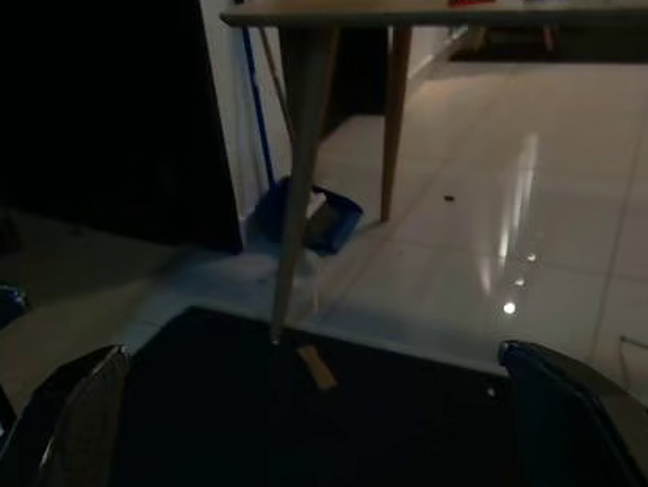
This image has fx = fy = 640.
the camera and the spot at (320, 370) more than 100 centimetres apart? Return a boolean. true
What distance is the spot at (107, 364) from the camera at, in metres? about 0.102 metres
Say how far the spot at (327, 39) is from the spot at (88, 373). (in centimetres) about 106.0 centimetres
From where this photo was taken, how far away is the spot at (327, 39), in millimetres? about 1089 millimetres
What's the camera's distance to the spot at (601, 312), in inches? about 53.6 inches
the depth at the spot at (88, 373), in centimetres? about 9.4 centimetres
